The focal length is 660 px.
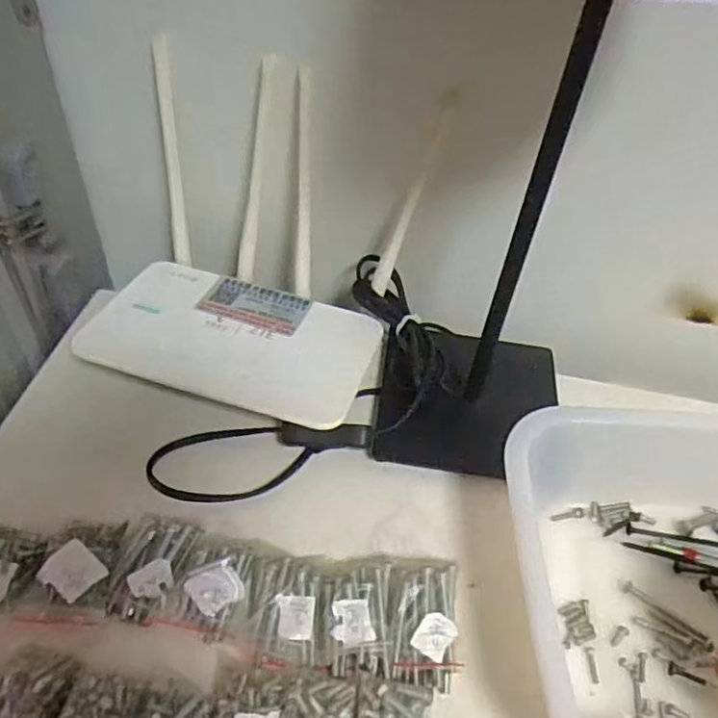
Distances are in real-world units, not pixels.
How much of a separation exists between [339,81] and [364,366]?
0.683ft

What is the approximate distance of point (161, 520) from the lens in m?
0.39

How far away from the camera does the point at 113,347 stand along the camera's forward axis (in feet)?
1.48

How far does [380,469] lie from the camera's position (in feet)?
1.44

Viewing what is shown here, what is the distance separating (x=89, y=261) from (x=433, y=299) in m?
0.29

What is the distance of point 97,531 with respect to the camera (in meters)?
0.38

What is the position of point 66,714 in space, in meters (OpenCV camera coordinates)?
(-0.139, 0.169, 0.313)

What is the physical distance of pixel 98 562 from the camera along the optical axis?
36.8cm

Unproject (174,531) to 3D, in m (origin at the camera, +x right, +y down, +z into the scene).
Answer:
(-0.108, 0.101, 0.385)

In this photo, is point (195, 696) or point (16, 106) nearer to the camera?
point (195, 696)

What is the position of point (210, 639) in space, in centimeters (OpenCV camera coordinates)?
(-8.0, 15.2, 35.5)

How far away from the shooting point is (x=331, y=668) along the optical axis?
13.67 inches

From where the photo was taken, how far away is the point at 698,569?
1.315ft

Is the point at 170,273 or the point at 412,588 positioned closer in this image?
the point at 412,588

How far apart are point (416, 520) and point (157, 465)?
0.17 m

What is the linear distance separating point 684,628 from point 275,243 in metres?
0.39

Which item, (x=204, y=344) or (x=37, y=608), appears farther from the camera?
(x=204, y=344)

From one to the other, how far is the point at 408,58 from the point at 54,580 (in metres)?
0.41

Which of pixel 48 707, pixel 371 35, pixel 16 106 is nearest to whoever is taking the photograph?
pixel 48 707

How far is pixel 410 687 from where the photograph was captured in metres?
0.34

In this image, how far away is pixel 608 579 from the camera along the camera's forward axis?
0.40 meters

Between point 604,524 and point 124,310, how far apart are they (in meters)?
0.36

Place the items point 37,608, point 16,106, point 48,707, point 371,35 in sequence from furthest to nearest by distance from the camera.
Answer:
1. point 371,35
2. point 16,106
3. point 37,608
4. point 48,707
